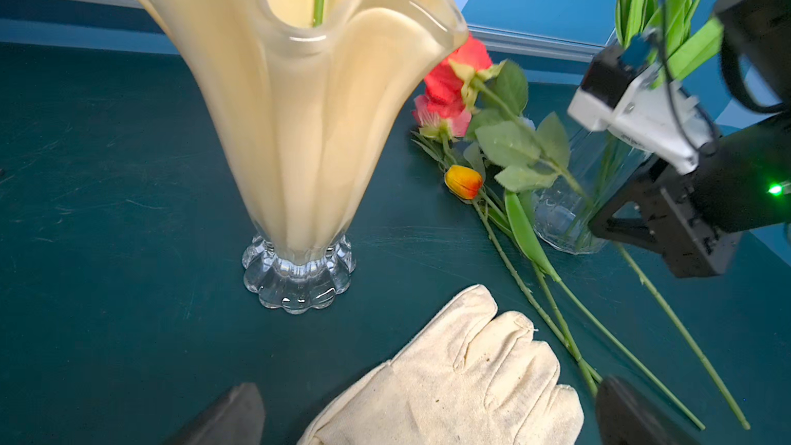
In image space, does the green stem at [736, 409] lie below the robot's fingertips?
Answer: Yes.
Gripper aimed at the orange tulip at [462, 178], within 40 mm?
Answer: no
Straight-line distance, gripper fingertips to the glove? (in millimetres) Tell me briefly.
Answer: Estimated at 187 mm.
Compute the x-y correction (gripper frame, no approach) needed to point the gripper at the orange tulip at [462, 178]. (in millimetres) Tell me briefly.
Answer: Shift 35 mm right and 84 mm down.
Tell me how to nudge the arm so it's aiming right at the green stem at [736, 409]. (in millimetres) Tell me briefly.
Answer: Just 287 mm right and 232 mm down.
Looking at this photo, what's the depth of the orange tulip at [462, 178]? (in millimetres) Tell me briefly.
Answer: Maybe 394 mm.
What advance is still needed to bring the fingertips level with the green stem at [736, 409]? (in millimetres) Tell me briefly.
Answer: Approximately 136 mm.
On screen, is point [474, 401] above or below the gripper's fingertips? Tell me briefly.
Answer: In the 2D image, point [474, 401] is below the gripper's fingertips.
